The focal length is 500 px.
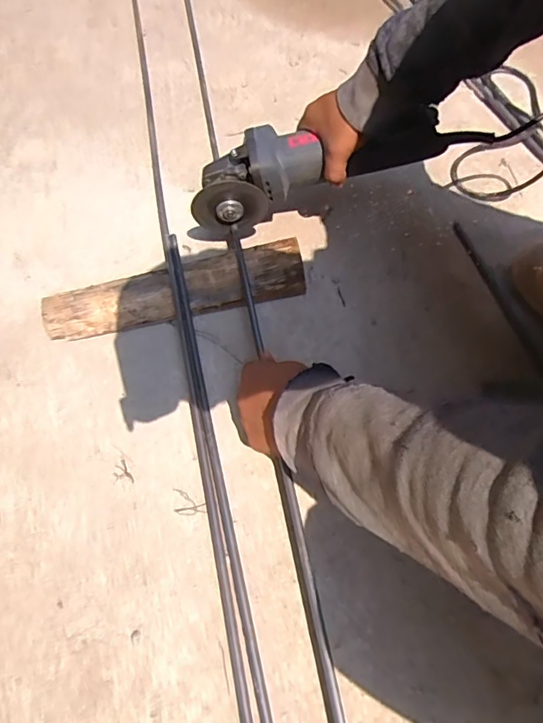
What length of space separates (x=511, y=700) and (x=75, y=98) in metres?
0.887

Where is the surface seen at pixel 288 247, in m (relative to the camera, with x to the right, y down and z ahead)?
(0.019, -0.130, 0.562)

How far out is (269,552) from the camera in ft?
1.446

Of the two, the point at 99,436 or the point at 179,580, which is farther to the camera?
the point at 99,436

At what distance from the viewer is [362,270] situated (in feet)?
1.946

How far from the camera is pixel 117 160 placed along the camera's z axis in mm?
686

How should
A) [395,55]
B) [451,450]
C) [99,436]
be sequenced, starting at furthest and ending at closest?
[99,436] > [395,55] > [451,450]

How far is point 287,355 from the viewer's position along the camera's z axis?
0.555 metres

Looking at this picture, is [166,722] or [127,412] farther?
[127,412]

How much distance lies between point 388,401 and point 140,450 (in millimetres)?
291

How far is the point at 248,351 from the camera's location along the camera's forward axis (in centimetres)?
53.5

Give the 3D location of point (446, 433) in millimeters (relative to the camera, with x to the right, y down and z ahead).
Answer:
(78, 32, 222)

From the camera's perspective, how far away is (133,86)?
0.764 m

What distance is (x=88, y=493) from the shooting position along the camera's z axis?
467mm

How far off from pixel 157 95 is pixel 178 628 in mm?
717

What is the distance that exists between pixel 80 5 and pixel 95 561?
3.006ft

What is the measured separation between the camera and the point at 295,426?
0.353m

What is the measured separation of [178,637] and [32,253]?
466 millimetres

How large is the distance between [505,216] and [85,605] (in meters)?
0.638

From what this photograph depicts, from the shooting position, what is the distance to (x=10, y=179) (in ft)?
2.180

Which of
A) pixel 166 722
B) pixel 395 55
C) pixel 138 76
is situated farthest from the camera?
pixel 138 76

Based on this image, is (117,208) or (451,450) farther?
(117,208)

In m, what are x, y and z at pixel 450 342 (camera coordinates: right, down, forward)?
(0.203, -0.022, 0.561)
